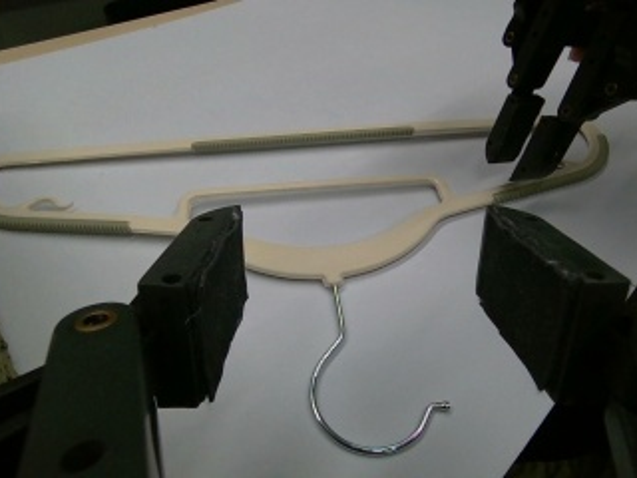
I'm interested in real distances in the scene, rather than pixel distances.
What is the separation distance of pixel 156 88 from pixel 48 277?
20.9 cm

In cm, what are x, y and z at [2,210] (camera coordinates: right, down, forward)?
(-17.6, -1.6, 24.8)

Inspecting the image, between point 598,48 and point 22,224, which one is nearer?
point 598,48

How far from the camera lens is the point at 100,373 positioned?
62 mm

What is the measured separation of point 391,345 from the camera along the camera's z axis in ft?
0.612

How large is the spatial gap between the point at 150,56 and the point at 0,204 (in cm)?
22.3

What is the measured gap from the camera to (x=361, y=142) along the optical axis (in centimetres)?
30.3

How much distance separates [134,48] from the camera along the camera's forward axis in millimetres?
430

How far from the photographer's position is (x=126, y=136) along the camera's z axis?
0.311 m

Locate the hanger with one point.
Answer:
[313,188]

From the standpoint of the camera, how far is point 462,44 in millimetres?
440

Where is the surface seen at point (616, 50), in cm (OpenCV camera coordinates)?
(12.8, -8.1, 17.8)

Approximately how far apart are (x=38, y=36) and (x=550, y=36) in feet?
5.710

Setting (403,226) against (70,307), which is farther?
(403,226)

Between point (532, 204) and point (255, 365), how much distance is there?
0.616ft

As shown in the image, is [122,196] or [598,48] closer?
[598,48]

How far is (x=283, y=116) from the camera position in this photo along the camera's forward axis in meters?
0.330

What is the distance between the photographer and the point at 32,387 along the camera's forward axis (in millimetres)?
68
